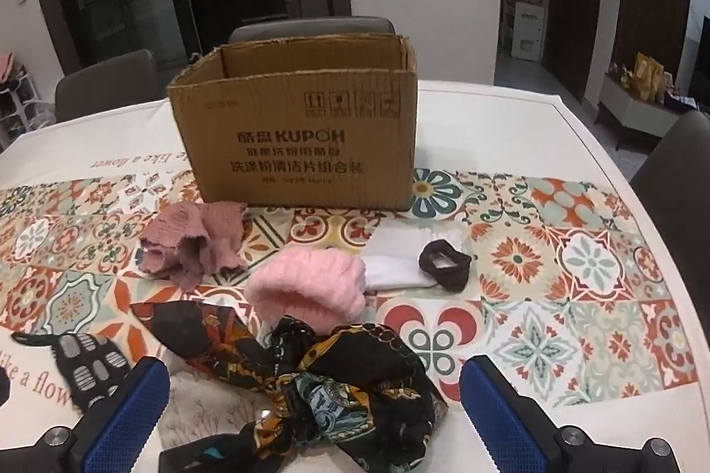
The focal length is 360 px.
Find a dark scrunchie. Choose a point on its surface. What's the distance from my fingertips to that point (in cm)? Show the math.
Where the fingertips would meet: pixel (316, 353), depth ~ 12.9 cm
Dark scrunchie: pixel (444, 264), depth ~ 30.6 cm
Ahead = object depth - fingertip depth = 30.6 - 12.9 = 17.7 cm
Right of the fingertips ~ 11.4 cm
Down from the fingertips ~ -2.7 cm
Straight-line distance = sqrt(ahead**2 + right**2 + down**2) = sqrt(17.7**2 + 11.4**2 + (-2.7)**2) = 21.2 cm
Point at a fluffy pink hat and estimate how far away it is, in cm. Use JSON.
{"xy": [309, 287], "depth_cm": 24.9}
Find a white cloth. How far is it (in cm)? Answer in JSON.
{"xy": [397, 261], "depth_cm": 31.9}
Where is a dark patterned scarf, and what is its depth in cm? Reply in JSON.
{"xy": [326, 402], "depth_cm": 19.6}
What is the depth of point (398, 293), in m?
0.299
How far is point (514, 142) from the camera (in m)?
0.441
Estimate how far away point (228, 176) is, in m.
0.365
